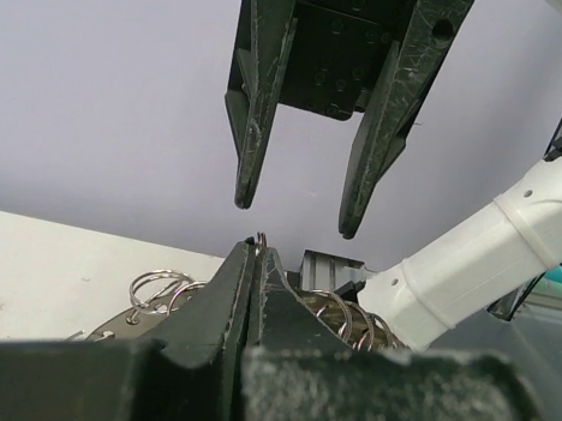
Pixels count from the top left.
Need depth of pixel x=106, y=37 from the camera. Round it.
0.60 meters
What's the camera depth reading for pixel x=446, y=262? Round it.
0.36 meters
I wonder if pixel x=263, y=11 is further away from the camera than pixel x=293, y=188.
no
Straight-line distance, pixel x=263, y=11 to pixel x=64, y=119? Round it.
0.58 meters
What's the as-the-crow-flies distance from pixel x=106, y=37 to pixel x=446, y=262? Round it.
0.50 meters
